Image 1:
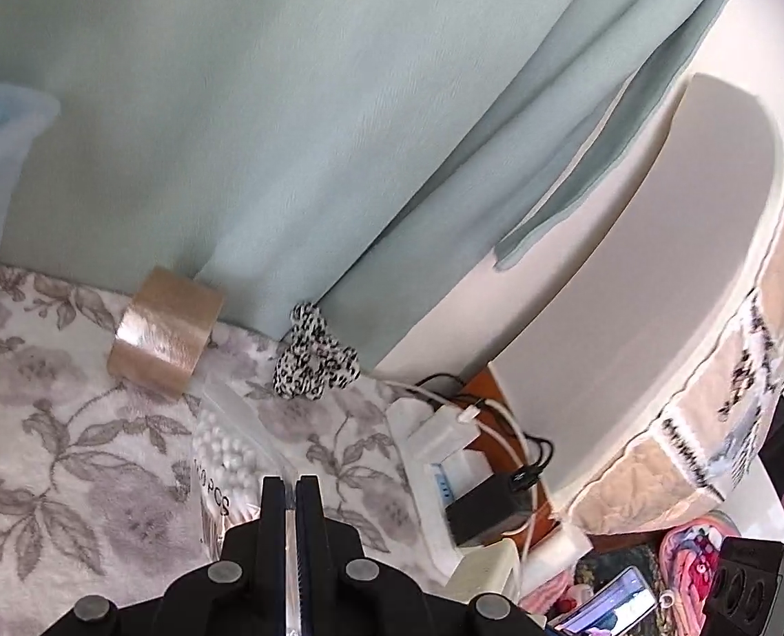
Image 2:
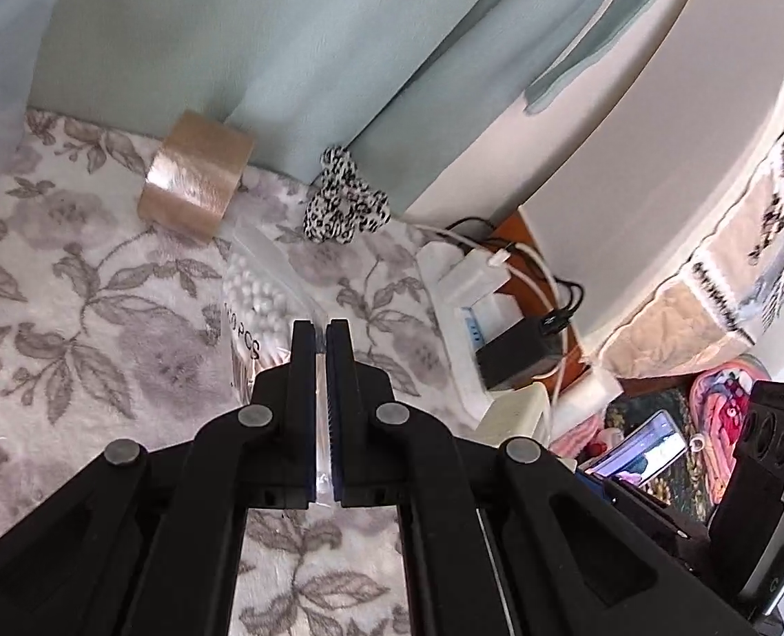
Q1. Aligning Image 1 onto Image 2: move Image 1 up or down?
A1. Up

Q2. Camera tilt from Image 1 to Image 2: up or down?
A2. Down

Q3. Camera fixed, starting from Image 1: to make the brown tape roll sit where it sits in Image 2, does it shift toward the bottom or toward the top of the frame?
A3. Toward the top

